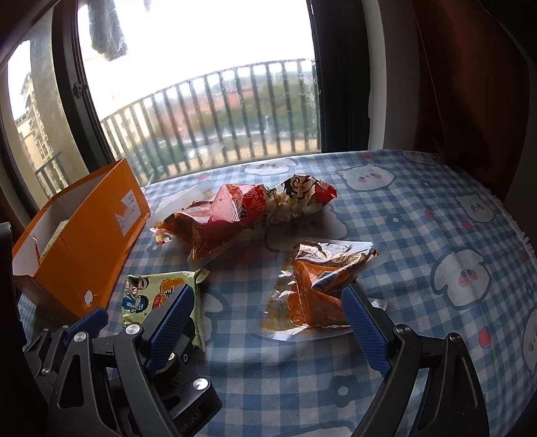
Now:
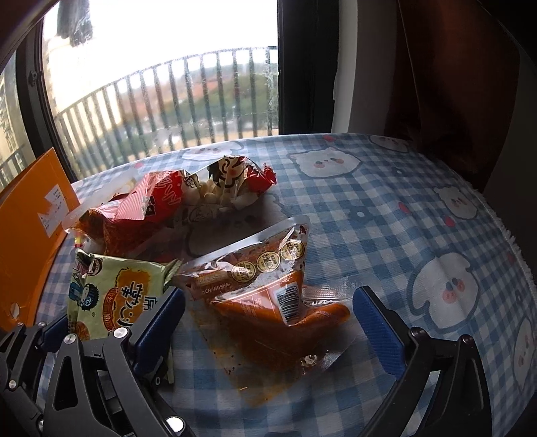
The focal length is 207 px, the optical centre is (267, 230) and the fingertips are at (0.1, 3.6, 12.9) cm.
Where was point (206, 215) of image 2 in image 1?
[282, 220]
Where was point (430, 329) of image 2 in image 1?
[447, 306]
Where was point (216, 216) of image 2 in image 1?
[289, 221]
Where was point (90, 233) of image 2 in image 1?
[175, 232]
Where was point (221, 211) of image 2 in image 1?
[293, 217]
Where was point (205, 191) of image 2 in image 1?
[279, 201]
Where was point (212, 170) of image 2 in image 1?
[286, 185]
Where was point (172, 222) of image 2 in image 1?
[253, 225]
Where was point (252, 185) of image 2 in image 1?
[319, 198]
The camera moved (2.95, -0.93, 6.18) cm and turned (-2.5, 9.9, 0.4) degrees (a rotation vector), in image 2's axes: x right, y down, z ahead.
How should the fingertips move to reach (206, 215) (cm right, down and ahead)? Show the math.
Same point in image 1: (282, 220)
Lens distortion: small
Without the rotation = (282, 220) rotated by (2.5, -9.9, -0.4) degrees = (246, 211)
Parallax in x = 246 - 206 = 40 px
Pixels from centre = 246 - 267 = -21 px
Depth = (focal length · move right - pixels from centre · move ahead) / parallax = (207 · 2.95 - (-21) · 6.18) / 40 = (610.65 - (-129.78)) / 40 = 740.43 / 40 = 18.5 cm
Right of the camera ≈ -5.6 cm
Down from the camera ≈ -1.4 cm
Offset = (right, down, depth) - fingertips = (-5.6, -1.4, 18.5) - (0.1, 3.6, 12.9) = (-5.7, -5.0, 5.6) cm
Would the fingertips close on that exact spot? no
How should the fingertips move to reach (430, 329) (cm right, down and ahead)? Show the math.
Same point in image 1: (447, 306)
Lens distortion: too large to triangulate
Depth ≈ 11.1 cm
Right of the camera ≈ 12.9 cm
Down from the camera ≈ 7.8 cm
Offset = (right, down, depth) - fingertips = (12.9, 7.8, 11.1) - (0.1, 3.6, 12.9) = (12.8, 4.2, -1.8) cm
Would the fingertips close on that exact spot? no
